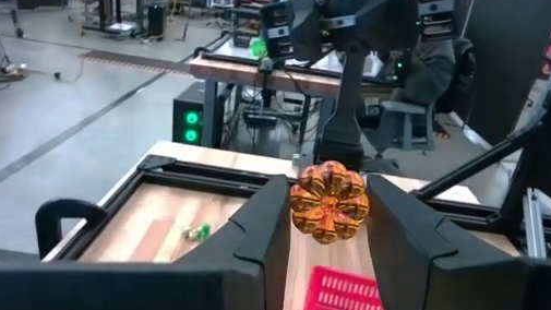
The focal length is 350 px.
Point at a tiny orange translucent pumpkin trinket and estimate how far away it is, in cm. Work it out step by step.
Position in the image: (328, 199)
Endpoints: (318, 165), (338, 238)
Size in the image = √((338 − 318)² + (238 − 165)²) = 76 px
Physical size ≈ 2.3 cm
Distance from the camera = focal length × physical size ÷ size in the image = 350 × 2.3 ÷ 76 = 10.6 cm
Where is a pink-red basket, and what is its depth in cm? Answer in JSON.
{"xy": [343, 299], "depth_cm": 47.1}
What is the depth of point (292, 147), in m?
2.66
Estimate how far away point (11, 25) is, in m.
5.08
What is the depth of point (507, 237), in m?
0.70
